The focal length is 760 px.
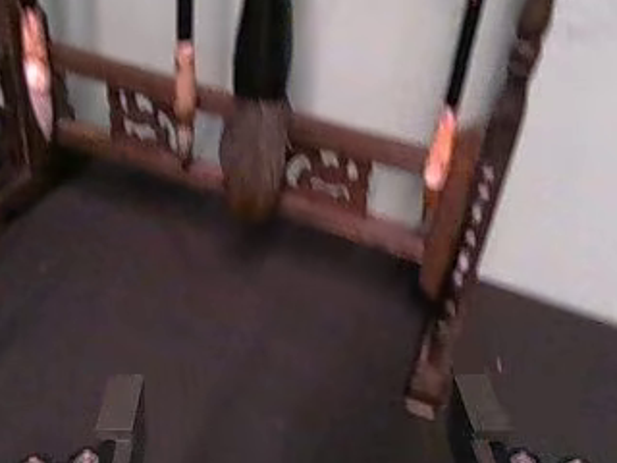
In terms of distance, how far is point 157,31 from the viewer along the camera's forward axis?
420 mm

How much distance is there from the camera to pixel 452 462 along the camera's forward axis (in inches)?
13.44

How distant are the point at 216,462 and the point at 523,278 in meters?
0.19

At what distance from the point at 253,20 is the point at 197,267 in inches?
6.48

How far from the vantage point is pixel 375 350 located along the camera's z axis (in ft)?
1.26

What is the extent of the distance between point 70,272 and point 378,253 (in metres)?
0.17

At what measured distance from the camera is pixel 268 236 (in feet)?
1.44

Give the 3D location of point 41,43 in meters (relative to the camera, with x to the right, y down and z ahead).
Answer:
(-0.130, -0.092, 0.357)

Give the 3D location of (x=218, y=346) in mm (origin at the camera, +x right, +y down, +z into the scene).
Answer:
(-44, 56, 378)

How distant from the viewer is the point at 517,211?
39.4 cm

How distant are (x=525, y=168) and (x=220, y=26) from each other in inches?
6.81

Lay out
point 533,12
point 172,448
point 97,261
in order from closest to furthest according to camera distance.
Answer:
point 533,12 < point 172,448 < point 97,261

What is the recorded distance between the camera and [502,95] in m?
0.30

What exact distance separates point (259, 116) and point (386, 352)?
13.9 cm

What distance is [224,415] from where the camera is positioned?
348mm

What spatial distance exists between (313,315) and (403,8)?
6.30 inches

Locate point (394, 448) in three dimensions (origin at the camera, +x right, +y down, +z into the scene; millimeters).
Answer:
(37, 94, 344)

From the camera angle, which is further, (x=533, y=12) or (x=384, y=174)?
(x=384, y=174)

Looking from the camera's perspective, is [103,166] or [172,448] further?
[103,166]

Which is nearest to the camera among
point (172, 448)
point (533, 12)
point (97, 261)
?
point (533, 12)

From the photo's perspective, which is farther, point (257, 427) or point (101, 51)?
point (101, 51)

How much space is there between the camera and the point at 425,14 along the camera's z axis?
1.153 feet

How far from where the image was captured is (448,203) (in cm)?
33.2
